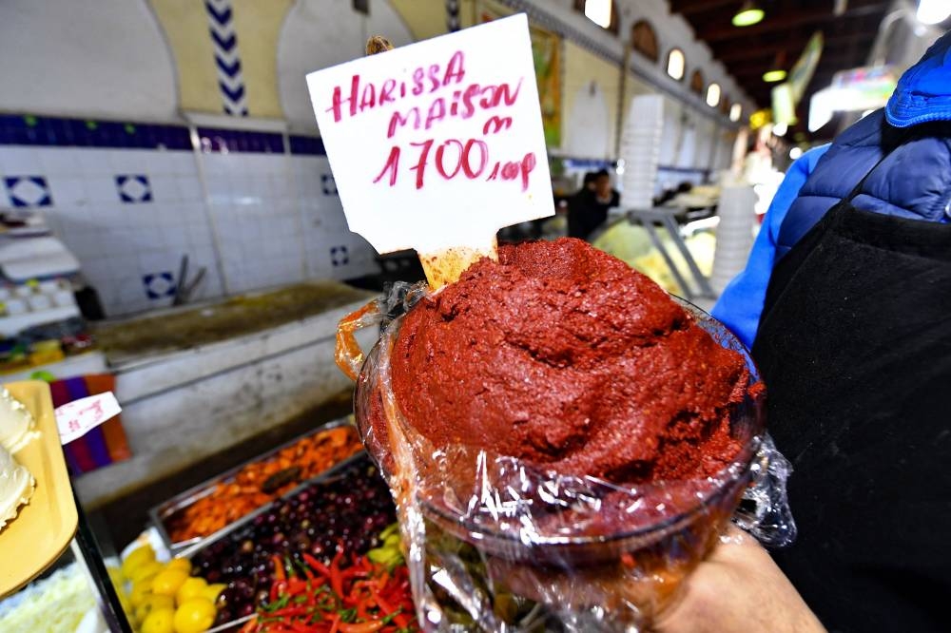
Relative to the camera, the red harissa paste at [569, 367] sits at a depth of 11.8 inches.
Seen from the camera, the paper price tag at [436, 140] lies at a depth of 14.0 inches.
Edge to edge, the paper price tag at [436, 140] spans 5.7 inches.
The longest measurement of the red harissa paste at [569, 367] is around 7.8 inches.
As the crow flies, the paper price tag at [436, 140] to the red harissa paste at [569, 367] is 7.0 inches.
